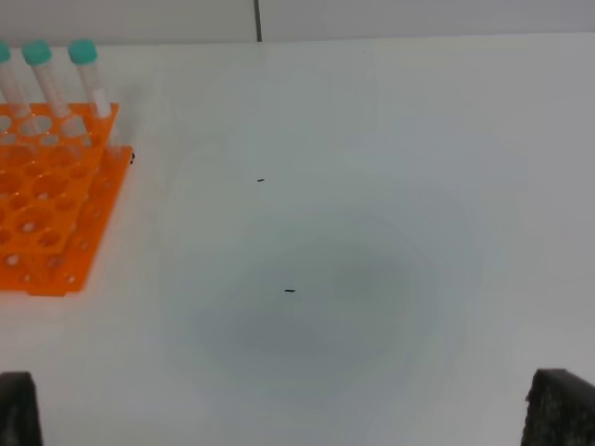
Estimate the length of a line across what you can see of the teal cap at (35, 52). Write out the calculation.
Actual size ~ 2.1 cm
Edges: (24, 56), (49, 48)
Size in the image = sqrt((49 - 24)**2 + (56 - 48)**2) = 26 px
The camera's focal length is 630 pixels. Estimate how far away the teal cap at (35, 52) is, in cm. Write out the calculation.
Depth = focal length * actual size / size in the image = 630 * 2.1 / 26 = 50.9 cm
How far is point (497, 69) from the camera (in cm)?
63.7
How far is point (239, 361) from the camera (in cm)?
43.4
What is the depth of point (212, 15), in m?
0.705
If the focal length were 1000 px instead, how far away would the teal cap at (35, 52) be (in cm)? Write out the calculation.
Depth = focal length * actual size / size in the image = 1000 * 2.1 / 26 = 80.8 cm
